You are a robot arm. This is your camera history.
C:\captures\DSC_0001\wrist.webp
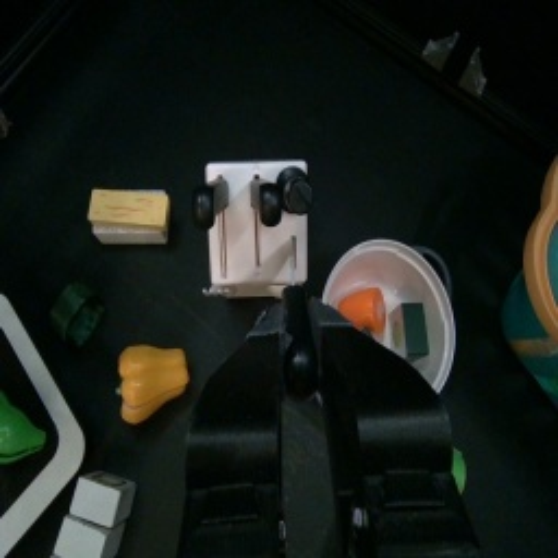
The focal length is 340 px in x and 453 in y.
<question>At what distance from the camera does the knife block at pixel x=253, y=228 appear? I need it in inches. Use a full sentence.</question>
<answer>In this image, the depth of the knife block at pixel x=253, y=228 is roughly 9 inches.</answer>
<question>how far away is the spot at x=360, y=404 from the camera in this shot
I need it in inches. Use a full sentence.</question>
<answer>The range from the camera to the spot at x=360, y=404 is 3 inches.</answer>
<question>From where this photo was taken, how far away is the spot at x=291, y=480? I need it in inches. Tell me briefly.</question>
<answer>The depth at the spot at x=291, y=480 is 12 inches.</answer>
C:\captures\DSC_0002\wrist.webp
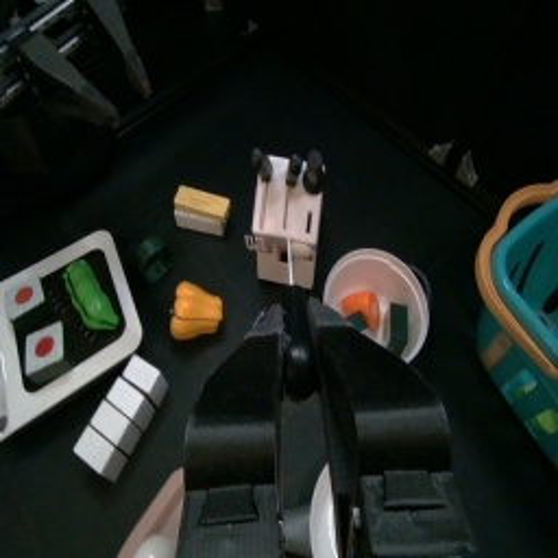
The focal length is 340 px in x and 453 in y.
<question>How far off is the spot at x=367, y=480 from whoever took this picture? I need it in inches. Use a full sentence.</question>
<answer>The camera is separated from the spot at x=367, y=480 by 3 inches.</answer>
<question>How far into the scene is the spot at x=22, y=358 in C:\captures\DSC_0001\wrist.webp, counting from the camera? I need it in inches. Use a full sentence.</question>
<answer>The depth at the spot at x=22, y=358 in C:\captures\DSC_0001\wrist.webp is 11 inches.</answer>
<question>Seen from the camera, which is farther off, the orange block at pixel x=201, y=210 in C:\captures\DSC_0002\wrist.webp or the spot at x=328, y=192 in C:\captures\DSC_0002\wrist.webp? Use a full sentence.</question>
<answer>Between the orange block at pixel x=201, y=210 in C:\captures\DSC_0002\wrist.webp and the spot at x=328, y=192 in C:\captures\DSC_0002\wrist.webp, the one lying at greater depth is the spot at x=328, y=192 in C:\captures\DSC_0002\wrist.webp.</answer>
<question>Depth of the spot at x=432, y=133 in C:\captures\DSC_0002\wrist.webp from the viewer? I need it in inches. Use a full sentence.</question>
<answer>The spot at x=432, y=133 in C:\captures\DSC_0002\wrist.webp is at a depth of 21 inches.</answer>
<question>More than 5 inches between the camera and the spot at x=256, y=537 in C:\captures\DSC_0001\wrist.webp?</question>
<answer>no</answer>
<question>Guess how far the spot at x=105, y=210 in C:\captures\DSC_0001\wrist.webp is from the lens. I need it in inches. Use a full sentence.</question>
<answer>The image puts the spot at x=105, y=210 in C:\captures\DSC_0001\wrist.webp at a depth of 12 inches.</answer>
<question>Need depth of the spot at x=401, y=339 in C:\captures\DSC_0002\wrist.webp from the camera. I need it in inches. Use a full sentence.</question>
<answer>The depth of the spot at x=401, y=339 in C:\captures\DSC_0002\wrist.webp is 15 inches.</answer>
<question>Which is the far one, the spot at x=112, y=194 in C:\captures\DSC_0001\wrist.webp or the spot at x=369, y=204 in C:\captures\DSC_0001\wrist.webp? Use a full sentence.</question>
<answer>Of the spot at x=112, y=194 in C:\captures\DSC_0001\wrist.webp and the spot at x=369, y=204 in C:\captures\DSC_0001\wrist.webp, the more distant from the viewpoint is the spot at x=369, y=204 in C:\captures\DSC_0001\wrist.webp.</answer>
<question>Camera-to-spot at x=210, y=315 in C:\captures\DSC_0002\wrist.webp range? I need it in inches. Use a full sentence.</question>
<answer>The camera sees the spot at x=210, y=315 in C:\captures\DSC_0002\wrist.webp at a depth of 16 inches.</answer>
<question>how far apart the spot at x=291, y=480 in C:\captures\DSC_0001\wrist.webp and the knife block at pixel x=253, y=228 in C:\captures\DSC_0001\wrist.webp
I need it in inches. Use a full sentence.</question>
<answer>distance from the spot at x=291, y=480 in C:\captures\DSC_0001\wrist.webp to the knife block at pixel x=253, y=228 in C:\captures\DSC_0001\wrist.webp is roughly 7 inches</answer>
